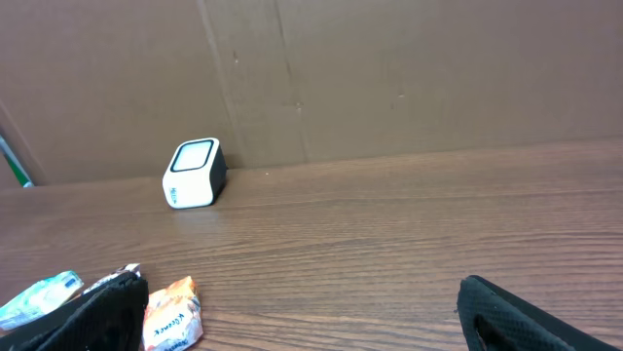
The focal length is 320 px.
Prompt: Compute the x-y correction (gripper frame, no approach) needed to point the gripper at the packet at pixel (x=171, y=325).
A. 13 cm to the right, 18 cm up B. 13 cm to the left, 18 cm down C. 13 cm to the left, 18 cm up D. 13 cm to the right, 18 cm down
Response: B.

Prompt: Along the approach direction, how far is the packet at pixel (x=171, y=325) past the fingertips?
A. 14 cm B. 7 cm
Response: A.

